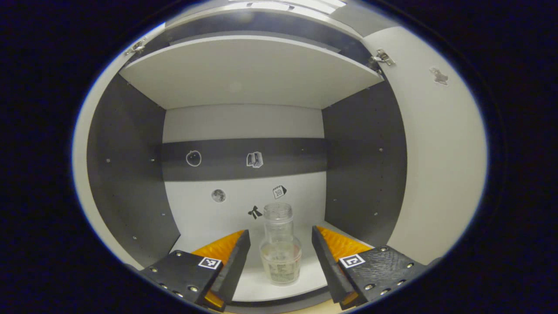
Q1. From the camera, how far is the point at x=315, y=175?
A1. 43.9 cm or so.

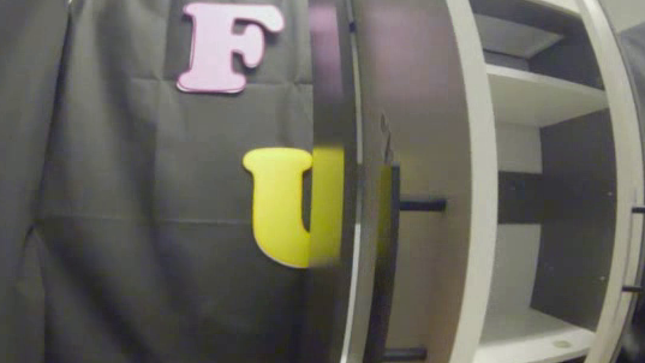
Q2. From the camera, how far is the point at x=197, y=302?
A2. 70.2 cm or so.

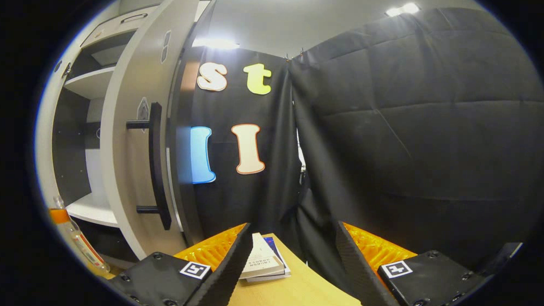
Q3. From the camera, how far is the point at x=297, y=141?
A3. 108.3 cm or so.

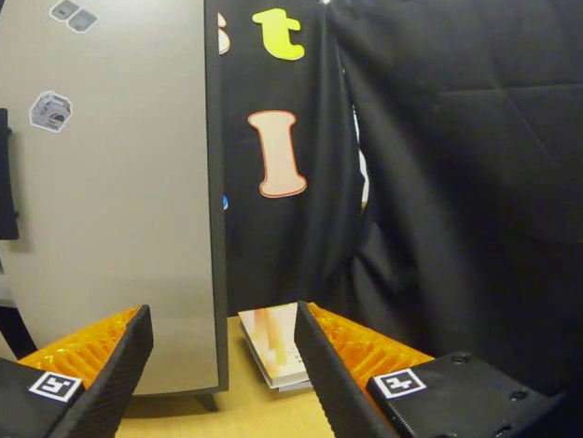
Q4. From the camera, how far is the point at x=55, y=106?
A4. 21.2 cm or so.

